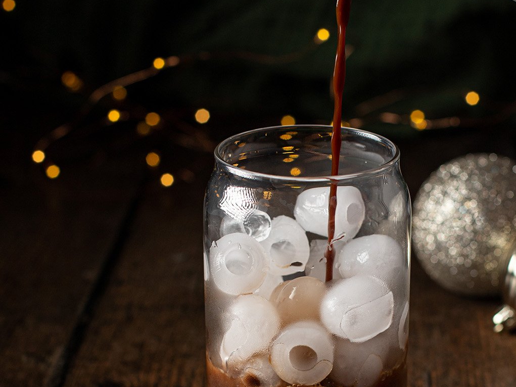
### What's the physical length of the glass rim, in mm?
66 millimeters

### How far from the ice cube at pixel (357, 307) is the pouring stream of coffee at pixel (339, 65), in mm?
89 millimeters

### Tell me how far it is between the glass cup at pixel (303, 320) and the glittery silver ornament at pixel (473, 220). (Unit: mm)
193 millimeters

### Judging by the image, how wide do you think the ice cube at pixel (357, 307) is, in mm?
26 millimeters

